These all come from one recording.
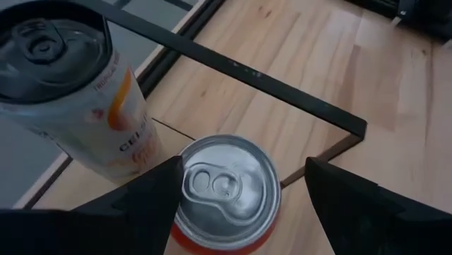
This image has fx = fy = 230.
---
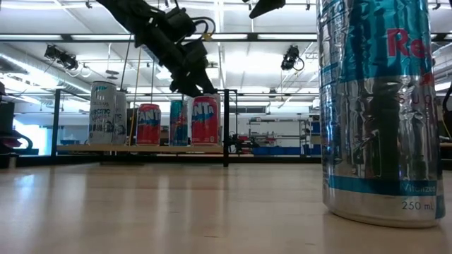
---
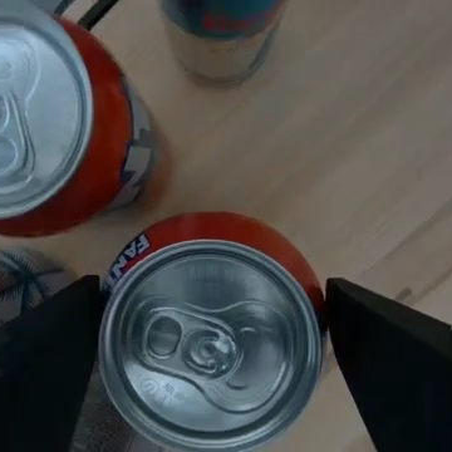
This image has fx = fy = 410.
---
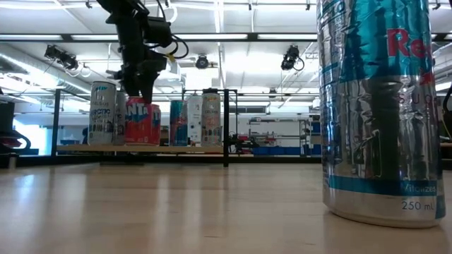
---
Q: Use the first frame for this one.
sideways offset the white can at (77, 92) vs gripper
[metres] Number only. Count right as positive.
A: -0.068
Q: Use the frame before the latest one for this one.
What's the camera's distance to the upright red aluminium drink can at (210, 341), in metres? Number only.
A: 0.089
